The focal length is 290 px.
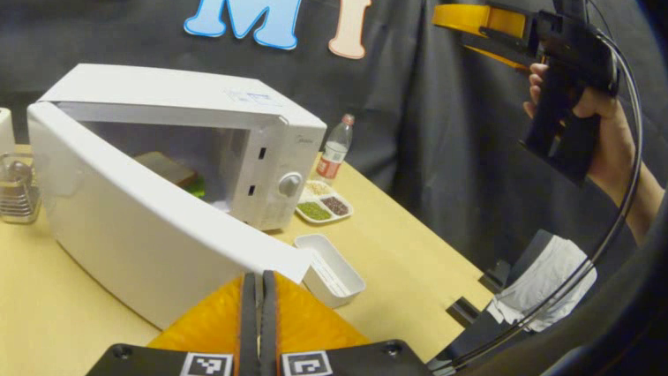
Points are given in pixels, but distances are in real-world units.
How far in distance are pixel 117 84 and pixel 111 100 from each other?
0.292ft

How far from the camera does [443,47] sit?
1.030 meters

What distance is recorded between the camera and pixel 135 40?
46.6 centimetres

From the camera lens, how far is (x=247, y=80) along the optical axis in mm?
575

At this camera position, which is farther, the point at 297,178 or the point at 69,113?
the point at 297,178

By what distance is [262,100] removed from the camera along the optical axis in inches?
18.25

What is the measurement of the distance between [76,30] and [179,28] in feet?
0.910

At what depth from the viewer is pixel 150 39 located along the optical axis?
49.2 cm

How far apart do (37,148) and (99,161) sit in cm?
14.6

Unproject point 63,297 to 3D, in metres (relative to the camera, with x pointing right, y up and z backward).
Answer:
(-0.352, -0.206, -0.233)

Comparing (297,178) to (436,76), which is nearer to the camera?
(297,178)

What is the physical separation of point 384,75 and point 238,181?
88.2cm

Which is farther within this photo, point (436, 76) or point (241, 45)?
point (436, 76)

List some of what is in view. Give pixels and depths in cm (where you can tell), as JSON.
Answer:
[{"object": "food", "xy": [170, 172], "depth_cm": 46.5}, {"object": "bottle", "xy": [335, 148], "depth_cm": 75.1}, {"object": "microwave", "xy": [210, 139], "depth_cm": 54.8}, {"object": "door", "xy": [148, 228]}, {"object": "empty white tray", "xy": [334, 267], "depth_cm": 50.6}, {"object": "small wire rack", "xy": [16, 197]}]

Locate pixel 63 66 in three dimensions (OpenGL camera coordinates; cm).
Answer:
(-60.7, 30.7, -36.4)

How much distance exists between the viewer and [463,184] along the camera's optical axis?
1153 mm

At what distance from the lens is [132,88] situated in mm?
317

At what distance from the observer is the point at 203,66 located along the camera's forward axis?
2.093 ft
